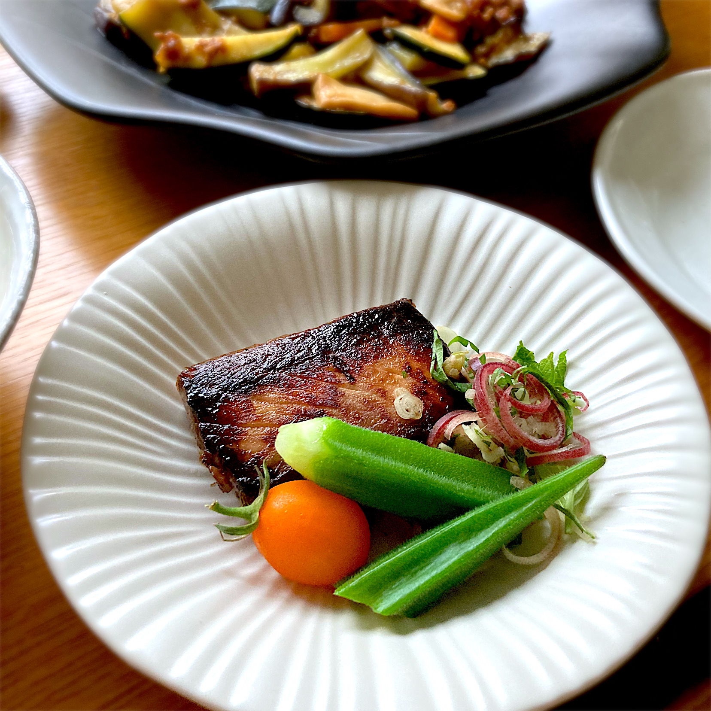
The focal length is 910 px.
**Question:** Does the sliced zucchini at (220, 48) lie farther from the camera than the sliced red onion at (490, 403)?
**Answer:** Yes.

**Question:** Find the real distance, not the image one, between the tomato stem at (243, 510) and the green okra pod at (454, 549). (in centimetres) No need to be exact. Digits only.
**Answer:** 6

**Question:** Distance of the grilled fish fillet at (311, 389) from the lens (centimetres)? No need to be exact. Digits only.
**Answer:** 27

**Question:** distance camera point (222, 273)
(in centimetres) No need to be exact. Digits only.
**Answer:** 30

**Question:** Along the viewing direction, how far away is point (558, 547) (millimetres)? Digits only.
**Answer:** 255

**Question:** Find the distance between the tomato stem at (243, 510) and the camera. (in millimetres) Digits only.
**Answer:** 244

